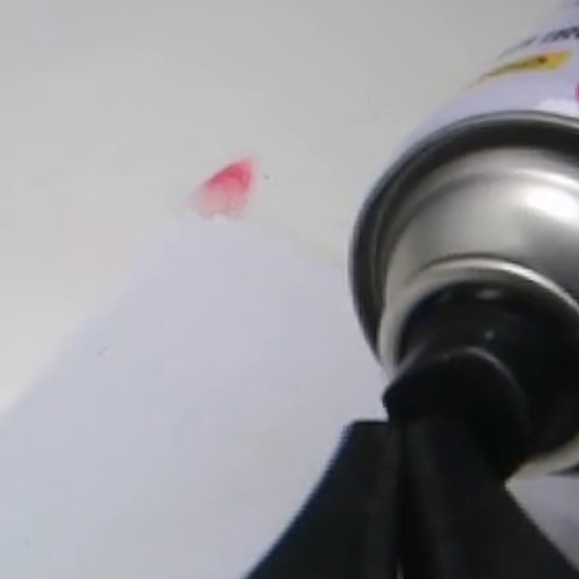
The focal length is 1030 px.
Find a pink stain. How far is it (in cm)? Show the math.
Location: (226, 182)
Endpoints: (199, 187), (253, 187)
Span in pixels = 253 - 199 = 54 px
Physical span ≈ 1.6 cm
Depth = focal length * physical span / span in pixels = 1030 * 1.6 / 54 = 30.5 cm
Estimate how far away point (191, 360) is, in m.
0.253
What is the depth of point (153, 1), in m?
0.360
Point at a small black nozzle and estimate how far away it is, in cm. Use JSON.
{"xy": [488, 366], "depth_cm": 11.8}
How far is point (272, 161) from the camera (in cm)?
31.7
